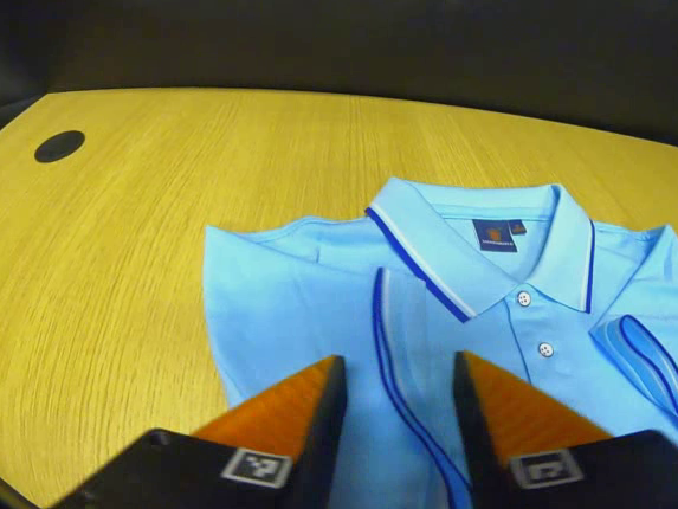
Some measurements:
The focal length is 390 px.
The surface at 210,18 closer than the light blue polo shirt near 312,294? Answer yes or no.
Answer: No
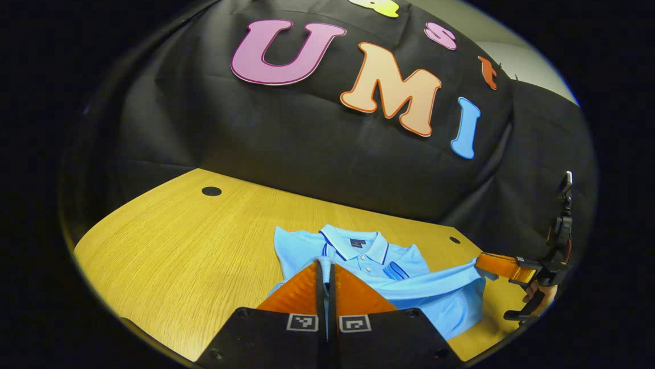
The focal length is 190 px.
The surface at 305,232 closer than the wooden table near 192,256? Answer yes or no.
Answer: No
